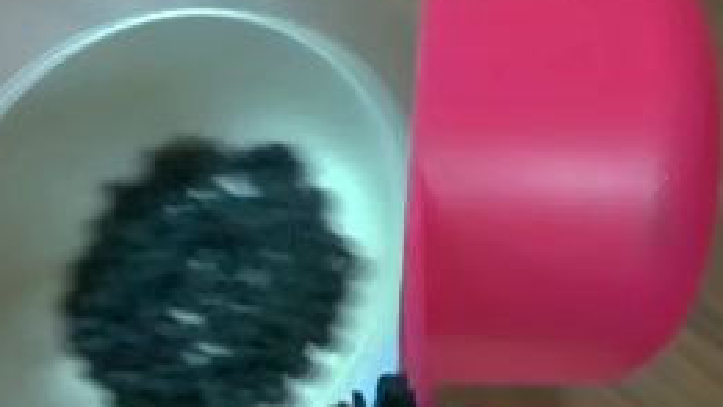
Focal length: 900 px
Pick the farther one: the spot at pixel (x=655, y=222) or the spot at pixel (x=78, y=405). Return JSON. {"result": "spot at pixel (x=78, y=405)"}
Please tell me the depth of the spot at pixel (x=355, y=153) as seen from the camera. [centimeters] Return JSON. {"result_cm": 34.7}
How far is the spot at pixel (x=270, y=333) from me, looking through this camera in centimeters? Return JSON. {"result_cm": 35.4}
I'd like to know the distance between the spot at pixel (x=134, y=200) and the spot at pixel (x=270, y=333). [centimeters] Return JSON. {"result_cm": 8.2}
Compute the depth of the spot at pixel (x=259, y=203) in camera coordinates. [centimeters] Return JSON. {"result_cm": 37.2}
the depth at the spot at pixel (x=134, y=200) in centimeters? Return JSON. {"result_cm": 37.9}
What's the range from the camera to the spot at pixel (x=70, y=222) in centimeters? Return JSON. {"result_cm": 37.0}
